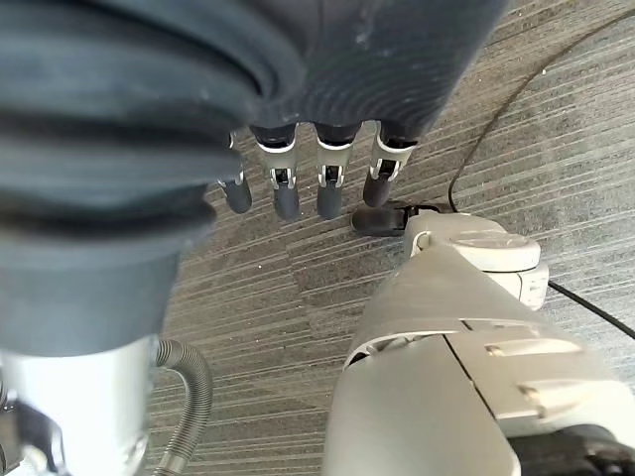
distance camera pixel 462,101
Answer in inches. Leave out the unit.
22
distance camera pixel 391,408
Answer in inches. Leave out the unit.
5
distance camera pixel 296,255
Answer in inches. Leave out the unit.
27
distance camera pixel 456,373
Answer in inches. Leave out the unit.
5
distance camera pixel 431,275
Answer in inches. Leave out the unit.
9
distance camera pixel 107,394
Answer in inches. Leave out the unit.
3
